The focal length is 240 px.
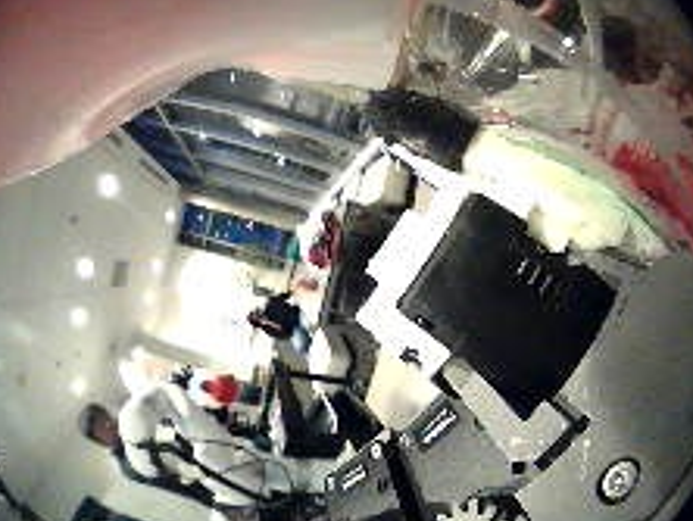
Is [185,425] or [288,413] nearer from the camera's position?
[185,425]

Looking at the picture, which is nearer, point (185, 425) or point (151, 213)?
point (185, 425)

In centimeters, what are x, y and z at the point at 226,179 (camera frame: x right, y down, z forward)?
(-281.9, -192.5, 499.0)

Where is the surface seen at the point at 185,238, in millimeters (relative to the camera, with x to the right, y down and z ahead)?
(-4804, -647, 6148)

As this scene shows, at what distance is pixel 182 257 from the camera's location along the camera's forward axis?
234.58 inches

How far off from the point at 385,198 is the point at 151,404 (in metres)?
2.021

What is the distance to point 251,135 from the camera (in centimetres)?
350.6

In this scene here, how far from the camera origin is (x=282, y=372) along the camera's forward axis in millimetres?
1331

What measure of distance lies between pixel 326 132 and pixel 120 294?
533.4 cm

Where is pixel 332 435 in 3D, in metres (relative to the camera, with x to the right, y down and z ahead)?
(-0.044, 0.674, 0.783)

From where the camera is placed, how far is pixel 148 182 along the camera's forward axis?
13.231ft

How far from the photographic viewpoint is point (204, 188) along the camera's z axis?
18.430 ft

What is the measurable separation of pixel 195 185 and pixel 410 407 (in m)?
7.031

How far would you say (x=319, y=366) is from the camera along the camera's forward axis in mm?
2191

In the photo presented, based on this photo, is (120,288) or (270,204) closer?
(120,288)

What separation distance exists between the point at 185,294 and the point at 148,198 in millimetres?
2842

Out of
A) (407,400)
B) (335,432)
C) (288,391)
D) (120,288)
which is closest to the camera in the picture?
(407,400)

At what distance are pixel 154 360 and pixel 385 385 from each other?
5.977 meters

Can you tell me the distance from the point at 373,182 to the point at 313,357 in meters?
1.931

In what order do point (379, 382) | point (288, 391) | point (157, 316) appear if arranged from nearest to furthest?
point (379, 382)
point (288, 391)
point (157, 316)

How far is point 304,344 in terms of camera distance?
283.0 centimetres

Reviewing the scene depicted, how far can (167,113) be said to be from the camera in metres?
2.653

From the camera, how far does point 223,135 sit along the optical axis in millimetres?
3338
